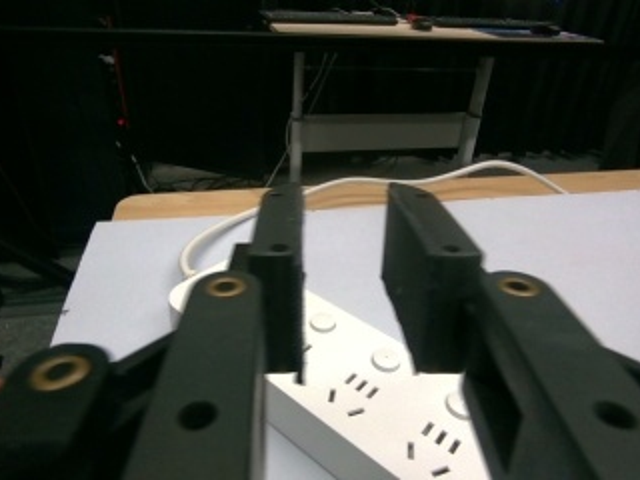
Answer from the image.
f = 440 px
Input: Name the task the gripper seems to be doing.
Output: Possibly operating or handling a power strip
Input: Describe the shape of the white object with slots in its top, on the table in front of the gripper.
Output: It is a long rectangular block with rounded corners.
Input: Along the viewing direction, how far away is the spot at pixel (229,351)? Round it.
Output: 6 cm
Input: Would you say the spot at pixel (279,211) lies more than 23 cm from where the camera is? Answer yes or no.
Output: no
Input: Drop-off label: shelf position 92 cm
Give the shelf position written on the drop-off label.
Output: 92 cm
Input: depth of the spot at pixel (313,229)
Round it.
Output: 41 cm
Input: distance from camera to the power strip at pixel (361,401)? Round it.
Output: 20 cm
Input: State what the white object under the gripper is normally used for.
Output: Powering several electrical devices
